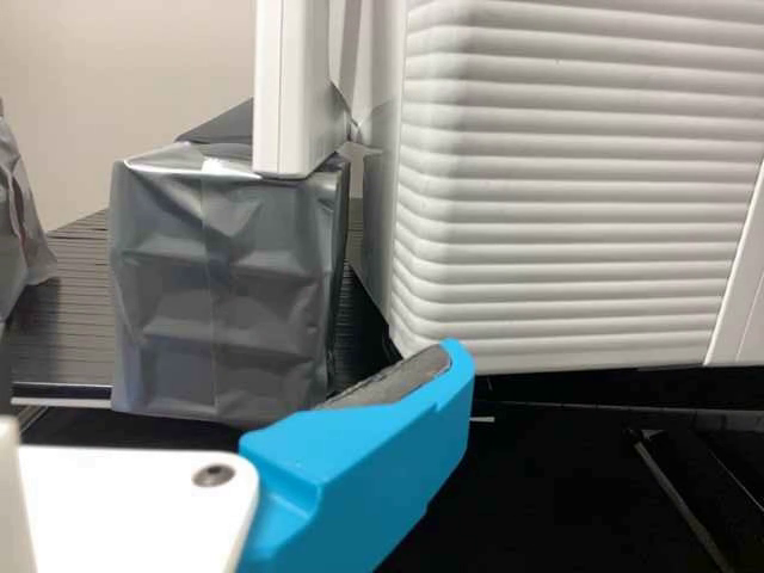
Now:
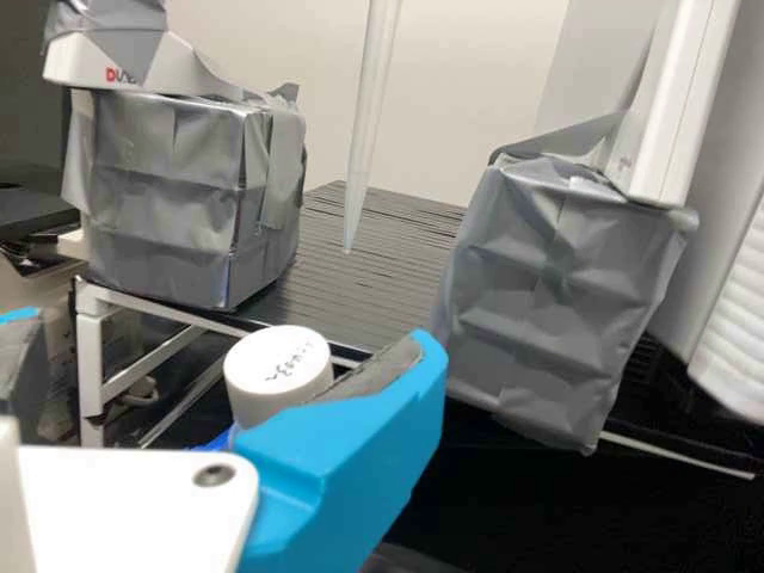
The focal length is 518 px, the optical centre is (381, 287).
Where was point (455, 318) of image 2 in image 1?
[139, 332]
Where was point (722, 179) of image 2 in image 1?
[383, 138]
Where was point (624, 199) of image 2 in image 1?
[258, 176]
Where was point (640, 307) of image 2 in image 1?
[313, 283]
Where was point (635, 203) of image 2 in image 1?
[268, 178]
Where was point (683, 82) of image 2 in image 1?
[274, 42]
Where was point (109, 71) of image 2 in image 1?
out of view
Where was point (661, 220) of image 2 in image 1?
[299, 191]
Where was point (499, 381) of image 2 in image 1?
[209, 389]
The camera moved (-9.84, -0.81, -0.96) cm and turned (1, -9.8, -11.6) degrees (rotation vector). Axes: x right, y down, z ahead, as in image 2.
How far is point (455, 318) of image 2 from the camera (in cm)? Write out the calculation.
Match in image 1: (139, 332)
Lens distortion: small
With the camera's turn undone = (139, 332) rotated by (-1, 9.8, 11.6) degrees = (235, 300)
Shift in x = 235 - 455 = -220 px
Pixels from centre = 235 - 381 = -146 px
Depth = (focal length * move right - pixels from centre * move ahead) / shift = (518 * (-9.84) - (-146) * (-0.96)) / (-220) = (-5097.12 - 140.16) / (-220) = -5237.28 / (-220) = 23.8 cm
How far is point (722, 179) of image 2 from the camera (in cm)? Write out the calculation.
Match in image 1: (383, 138)
Lens distortion: small
With the camera's turn undone = (383, 138) rotated by (-1, 9.8, 11.6) degrees = (501, 157)
Shift in x = 501 - 722 = -221 px
Pixels from centre = 501 - 381 = 120 px
Depth = (focal length * move right - pixels from centre * move ahead) / shift = (518 * (-9.84) - 120 * (-0.96)) / (-221) = (-5097.12 - (-115.2)) / (-221) = -4981.92 / (-221) = 22.5 cm
